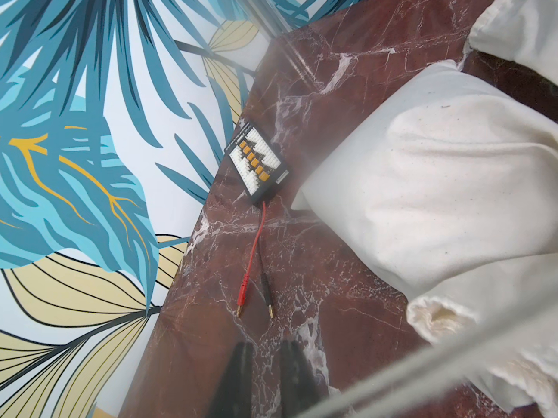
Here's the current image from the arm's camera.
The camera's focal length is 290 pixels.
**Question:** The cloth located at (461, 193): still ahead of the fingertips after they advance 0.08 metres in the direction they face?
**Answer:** yes

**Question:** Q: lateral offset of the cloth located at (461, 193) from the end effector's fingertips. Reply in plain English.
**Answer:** The side offset from the fingertips to the cloth located at (461, 193) works out to 13.1 centimetres right.

